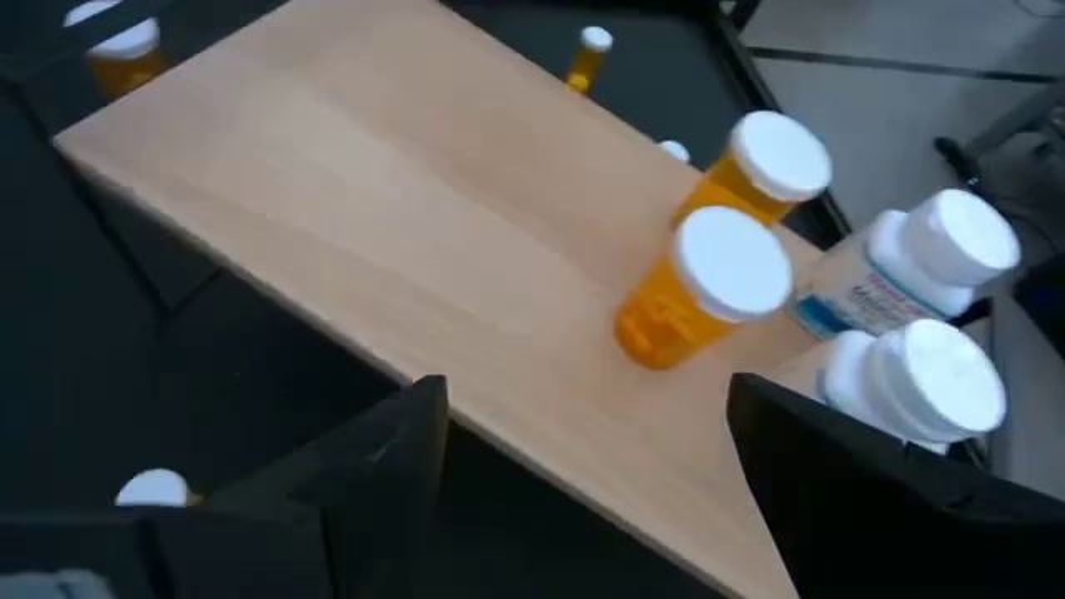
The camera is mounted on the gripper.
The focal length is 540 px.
The z-distance from the camera to the white cap at x=729, y=257 is 19cm.
The true width of the white cap at x=729, y=257 is 4cm.
